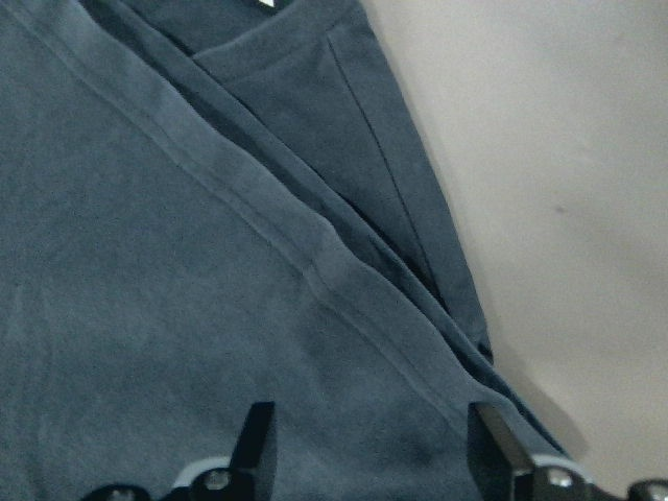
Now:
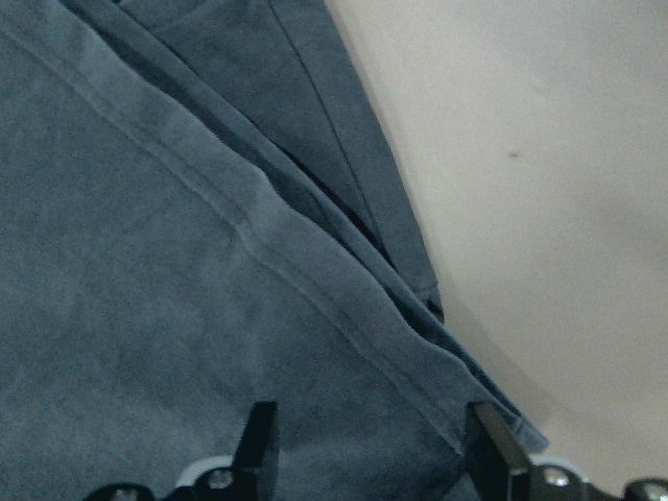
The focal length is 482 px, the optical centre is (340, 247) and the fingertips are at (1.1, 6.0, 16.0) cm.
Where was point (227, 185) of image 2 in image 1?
[295, 233]
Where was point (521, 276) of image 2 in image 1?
[568, 325]
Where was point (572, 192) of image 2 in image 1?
[615, 247]
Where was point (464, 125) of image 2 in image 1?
[515, 180]
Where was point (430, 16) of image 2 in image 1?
[484, 76]
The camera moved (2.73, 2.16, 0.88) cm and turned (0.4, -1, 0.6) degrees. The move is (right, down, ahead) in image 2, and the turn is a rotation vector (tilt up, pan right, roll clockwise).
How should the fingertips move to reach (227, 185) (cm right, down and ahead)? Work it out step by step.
Match in image 1: (295, 233)
Lens distortion: small
With the camera's turn undone = (295, 233) rotated by (-0.4, 1, -0.6) degrees = (303, 237)
Shift in x = 303 - 227 = 76 px
Pixels from centre = 303 - 340 = -37 px
Depth = (focal length * move right - pixels from centre * move ahead) / shift = (482 * 2.73 - (-37) * 0.88) / 76 = (1315.86 - (-32.56)) / 76 = 1348.42 / 76 = 17.7 cm
Right of the camera = (x - centre x) * depth / focal length = (227 - 340) * 17.7 / 482 = -4.1 cm
Down from the camera = (y - centre y) * depth / focal length = (185 - 247) * 17.7 / 482 = -2.3 cm
From the fingertips = (right, down, depth) - fingertips = (-4.1, -2.3, 17.7) - (1.1, 6.0, 16.0) = (-5.2, -8.3, 1.7) cm
Between the fingers? no
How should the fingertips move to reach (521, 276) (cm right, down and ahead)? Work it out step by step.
Match in image 1: (568, 325)
Lens distortion: small
With the camera's turn undone = (568, 325) rotated by (-0.4, 1, -0.6) degrees = (579, 327)
Shift in x = 579 - 521 = 58 px
Pixels from centre = 579 - 340 = 239 px
Depth = (focal length * move right - pixels from centre * move ahead) / shift = (482 * 2.73 - 239 * 0.88) / 58 = (1315.86 - 210.32) / 58 = 1105.54 / 58 = 19.1 cm
Right of the camera = (x - centre x) * depth / focal length = (521 - 340) * 19.1 / 482 = 7.2 cm
Down from the camera = (y - centre y) * depth / focal length = (276 - 247) * 19.1 / 482 = 1.1 cm
From the fingertips = (right, down, depth) - fingertips = (7.2, 1.1, 19.1) - (1.1, 6.0, 16.0) = (6.1, -4.9, 3.1) cm
Between the fingers? no
